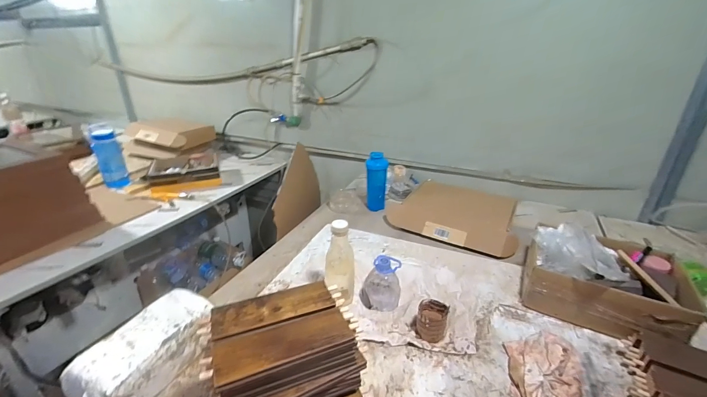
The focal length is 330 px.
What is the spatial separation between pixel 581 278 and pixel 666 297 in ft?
0.467

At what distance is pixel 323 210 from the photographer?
1317 millimetres

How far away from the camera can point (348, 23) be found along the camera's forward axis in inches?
60.10

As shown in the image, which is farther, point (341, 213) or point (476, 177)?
point (476, 177)

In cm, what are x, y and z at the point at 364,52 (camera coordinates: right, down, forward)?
(5.0, -67.1, 149.9)

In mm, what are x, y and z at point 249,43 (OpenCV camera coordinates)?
(-606, -905, 1904)

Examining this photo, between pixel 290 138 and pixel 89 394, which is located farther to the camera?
pixel 290 138

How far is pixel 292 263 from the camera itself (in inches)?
39.75

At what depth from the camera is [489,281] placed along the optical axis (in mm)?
925

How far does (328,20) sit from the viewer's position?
1513mm

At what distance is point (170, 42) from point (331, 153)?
1279 mm

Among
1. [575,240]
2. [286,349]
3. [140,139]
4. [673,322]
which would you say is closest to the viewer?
[286,349]

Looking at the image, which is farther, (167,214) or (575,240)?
(167,214)

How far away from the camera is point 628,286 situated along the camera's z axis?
676 millimetres

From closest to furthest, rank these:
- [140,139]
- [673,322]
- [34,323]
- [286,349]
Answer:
[286,349] < [673,322] < [34,323] < [140,139]

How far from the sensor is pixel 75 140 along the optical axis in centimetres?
191.4

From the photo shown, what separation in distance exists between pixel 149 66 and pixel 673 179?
2.850 metres

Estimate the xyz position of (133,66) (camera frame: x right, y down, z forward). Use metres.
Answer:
(-1.489, -0.895, 2.204)

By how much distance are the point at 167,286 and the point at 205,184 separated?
559 millimetres

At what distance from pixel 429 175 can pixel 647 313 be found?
1.089 meters

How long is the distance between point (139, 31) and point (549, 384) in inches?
105.03

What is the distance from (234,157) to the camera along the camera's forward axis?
1.953 meters

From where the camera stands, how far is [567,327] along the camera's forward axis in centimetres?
75.6
